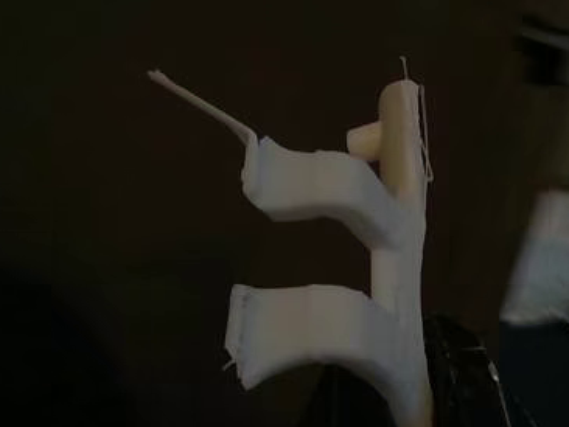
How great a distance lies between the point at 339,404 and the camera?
74 millimetres

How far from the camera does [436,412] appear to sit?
0.078m

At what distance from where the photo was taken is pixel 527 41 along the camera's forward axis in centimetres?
44.9

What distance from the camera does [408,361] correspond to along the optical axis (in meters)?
0.077

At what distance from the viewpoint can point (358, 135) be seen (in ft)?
0.397

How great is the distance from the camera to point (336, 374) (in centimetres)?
7.7

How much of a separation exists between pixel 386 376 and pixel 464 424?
0.035 ft

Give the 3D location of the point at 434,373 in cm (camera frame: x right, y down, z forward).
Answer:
(1.9, 2.1, 8.0)

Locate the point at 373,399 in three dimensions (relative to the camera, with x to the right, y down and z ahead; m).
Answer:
(0.011, 0.023, 0.075)

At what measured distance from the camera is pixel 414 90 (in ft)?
0.384

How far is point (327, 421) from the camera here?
0.237ft

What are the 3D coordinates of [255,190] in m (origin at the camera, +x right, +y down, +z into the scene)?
(-0.004, -0.003, 0.089)

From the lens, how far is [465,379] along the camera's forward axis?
0.248 feet
